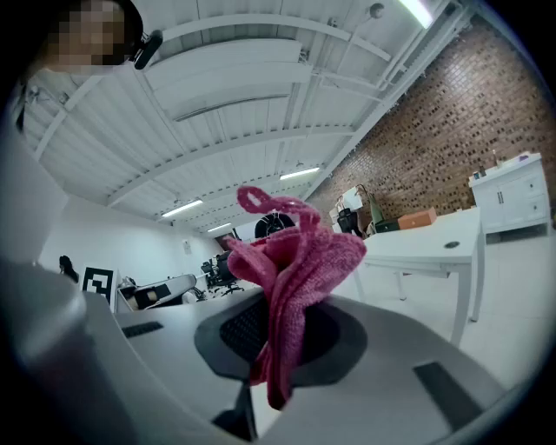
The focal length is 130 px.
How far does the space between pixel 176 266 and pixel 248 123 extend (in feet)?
14.35

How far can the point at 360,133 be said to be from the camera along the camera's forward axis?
2.32m

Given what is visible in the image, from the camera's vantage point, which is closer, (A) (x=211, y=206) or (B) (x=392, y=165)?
(B) (x=392, y=165)

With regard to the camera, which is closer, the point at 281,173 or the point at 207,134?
the point at 207,134

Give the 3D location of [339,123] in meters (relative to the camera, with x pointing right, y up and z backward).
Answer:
(1.277, 2.173, -2.367)

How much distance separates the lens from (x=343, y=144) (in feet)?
9.82

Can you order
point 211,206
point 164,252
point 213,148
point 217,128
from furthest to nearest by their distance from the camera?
point 211,206 > point 164,252 > point 213,148 > point 217,128

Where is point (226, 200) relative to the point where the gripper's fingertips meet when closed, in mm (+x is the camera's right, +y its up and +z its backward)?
(-1909, 794, -4189)

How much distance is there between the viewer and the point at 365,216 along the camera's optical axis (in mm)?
3098

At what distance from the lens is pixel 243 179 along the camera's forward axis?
3498 mm

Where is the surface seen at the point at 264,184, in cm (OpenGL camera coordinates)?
(-56.7, 122.7, -421.6)

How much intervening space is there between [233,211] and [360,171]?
499.3 cm

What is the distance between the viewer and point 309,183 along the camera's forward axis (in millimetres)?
5486

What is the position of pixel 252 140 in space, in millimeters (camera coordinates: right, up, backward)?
(-519, 1443, -2072)

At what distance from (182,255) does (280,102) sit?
5088 mm

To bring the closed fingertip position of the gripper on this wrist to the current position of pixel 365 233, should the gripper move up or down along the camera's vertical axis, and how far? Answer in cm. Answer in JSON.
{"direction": "down", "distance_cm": 20.3}

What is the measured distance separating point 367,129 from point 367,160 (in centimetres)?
68.7

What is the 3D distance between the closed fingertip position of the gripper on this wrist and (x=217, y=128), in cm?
239.1

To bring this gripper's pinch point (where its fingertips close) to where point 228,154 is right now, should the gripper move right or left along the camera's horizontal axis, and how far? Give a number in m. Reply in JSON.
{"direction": "left", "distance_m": 1.055}

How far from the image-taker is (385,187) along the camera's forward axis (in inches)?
90.06

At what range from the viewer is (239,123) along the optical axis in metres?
1.75

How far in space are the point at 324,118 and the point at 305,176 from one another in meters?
2.53

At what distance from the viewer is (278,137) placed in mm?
2157

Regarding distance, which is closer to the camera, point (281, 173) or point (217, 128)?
point (217, 128)

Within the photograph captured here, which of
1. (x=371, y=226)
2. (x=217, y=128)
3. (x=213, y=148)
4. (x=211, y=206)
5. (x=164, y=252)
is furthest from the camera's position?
(x=211, y=206)

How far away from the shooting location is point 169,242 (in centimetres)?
348.1

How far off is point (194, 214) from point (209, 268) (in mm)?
2275
